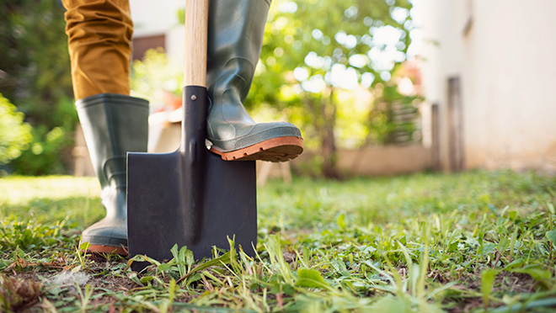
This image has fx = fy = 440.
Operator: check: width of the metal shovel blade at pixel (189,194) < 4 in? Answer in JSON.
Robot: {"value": false}
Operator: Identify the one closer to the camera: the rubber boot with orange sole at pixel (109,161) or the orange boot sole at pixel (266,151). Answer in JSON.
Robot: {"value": "orange boot sole"}
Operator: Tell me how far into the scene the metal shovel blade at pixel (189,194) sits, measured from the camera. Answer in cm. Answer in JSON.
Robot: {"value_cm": 75.7}
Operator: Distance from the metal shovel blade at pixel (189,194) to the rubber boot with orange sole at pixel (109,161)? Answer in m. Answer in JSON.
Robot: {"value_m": 0.213}
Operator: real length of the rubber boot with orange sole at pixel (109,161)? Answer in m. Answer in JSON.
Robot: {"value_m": 0.310}
